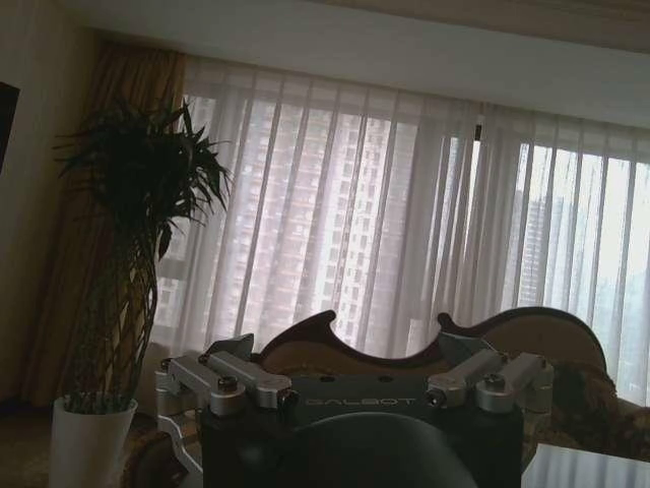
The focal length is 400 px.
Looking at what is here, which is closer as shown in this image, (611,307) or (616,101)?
(616,101)

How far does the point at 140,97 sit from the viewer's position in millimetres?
2431

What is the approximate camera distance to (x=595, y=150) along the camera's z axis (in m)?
2.618

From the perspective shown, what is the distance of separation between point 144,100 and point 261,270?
1.261 metres

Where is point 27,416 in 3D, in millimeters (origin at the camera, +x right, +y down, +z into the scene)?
(-1675, 942, 2220)

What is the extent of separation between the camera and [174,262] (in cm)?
252.3

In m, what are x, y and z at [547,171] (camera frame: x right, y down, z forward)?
(1.444, -0.501, 2.607)

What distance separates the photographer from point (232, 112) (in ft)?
8.541

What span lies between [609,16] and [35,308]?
10.796 feet

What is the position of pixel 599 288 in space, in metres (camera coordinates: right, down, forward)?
(1.725, 0.256, 2.518)

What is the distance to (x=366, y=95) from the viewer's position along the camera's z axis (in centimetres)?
261.1

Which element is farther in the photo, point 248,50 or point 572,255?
point 572,255

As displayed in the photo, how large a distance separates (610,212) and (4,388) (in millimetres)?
3784

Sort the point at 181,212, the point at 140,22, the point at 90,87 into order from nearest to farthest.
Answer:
the point at 181,212
the point at 140,22
the point at 90,87

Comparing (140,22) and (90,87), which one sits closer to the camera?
(140,22)

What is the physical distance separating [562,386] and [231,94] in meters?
2.442

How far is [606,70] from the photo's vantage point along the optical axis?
1.898 meters

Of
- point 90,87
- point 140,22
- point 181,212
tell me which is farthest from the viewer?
point 90,87

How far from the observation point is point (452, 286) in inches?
99.06

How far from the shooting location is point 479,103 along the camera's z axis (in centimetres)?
262.7

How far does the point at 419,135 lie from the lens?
2.594 metres

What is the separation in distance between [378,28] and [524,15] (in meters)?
0.638

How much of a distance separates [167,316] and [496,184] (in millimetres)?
2263
